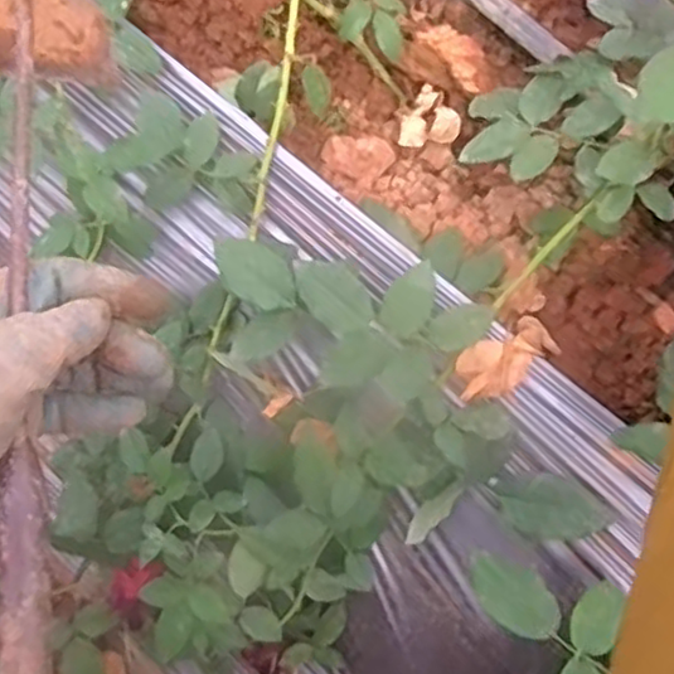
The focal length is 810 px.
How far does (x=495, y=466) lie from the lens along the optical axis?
54.4 cm

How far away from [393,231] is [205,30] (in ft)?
0.714

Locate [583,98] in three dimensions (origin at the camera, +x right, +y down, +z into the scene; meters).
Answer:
(0.145, -0.141, 0.490)

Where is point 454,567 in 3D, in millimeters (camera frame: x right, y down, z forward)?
(80, 160, 577)

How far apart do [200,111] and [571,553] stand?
389mm

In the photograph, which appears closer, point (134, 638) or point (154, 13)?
point (154, 13)

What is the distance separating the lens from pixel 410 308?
0.499m

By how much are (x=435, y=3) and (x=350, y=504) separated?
1.232 feet

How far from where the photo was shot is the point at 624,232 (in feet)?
1.740

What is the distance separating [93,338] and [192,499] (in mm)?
280

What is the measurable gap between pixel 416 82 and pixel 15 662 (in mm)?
459

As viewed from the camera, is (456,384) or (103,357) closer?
(103,357)

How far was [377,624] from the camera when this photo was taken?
0.635 m

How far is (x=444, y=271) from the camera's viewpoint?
553mm

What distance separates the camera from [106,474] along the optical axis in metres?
0.641

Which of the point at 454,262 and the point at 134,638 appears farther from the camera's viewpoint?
the point at 134,638

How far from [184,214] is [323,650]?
0.359m

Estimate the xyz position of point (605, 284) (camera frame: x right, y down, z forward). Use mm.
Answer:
(177, -36, 555)

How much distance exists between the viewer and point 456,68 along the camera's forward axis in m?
0.590

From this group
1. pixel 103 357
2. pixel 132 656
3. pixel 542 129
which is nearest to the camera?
pixel 103 357

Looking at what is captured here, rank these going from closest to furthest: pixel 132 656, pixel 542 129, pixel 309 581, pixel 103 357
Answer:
pixel 103 357 < pixel 542 129 < pixel 309 581 < pixel 132 656

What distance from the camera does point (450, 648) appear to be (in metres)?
0.607

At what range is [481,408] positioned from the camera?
1.766 feet
